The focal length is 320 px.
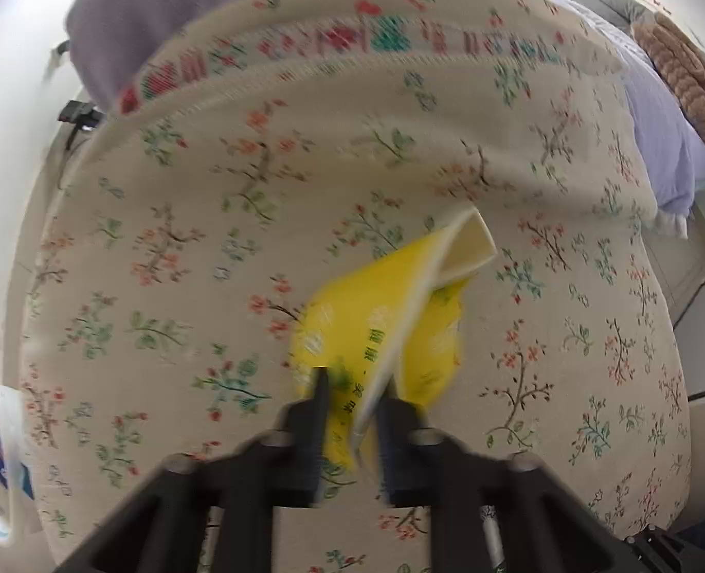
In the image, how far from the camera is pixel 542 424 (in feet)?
0.556

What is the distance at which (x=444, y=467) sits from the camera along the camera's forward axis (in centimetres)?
6.6

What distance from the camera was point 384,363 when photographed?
9.8 cm

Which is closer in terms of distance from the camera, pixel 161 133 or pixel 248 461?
pixel 248 461

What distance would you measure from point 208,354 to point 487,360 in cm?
17.0

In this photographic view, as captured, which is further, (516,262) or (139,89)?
(516,262)

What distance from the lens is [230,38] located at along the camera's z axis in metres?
0.116

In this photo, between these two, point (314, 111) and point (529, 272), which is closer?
point (314, 111)

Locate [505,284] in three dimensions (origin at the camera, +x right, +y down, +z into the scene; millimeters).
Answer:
(109, -2, 208)

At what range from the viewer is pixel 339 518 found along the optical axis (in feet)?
0.453

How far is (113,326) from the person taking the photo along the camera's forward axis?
163 millimetres

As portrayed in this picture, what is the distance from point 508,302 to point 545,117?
0.442ft

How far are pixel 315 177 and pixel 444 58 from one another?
0.103 meters

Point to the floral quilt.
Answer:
(182, 258)

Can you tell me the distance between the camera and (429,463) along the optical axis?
2.82 inches

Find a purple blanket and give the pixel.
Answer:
[208, 1]

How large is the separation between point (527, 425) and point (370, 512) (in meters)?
0.113

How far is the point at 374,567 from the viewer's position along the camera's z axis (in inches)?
4.95

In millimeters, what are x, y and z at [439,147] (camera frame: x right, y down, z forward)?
(49, -78, 160)

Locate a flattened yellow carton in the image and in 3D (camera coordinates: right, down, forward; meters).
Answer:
[388, 330], at (0.011, 0.014, 0.100)
